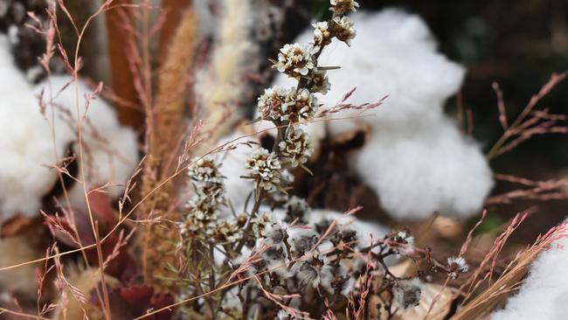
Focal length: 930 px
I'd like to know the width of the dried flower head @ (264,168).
0.013 m
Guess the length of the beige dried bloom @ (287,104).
0.018 m
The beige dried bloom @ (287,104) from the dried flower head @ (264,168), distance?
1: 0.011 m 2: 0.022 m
2
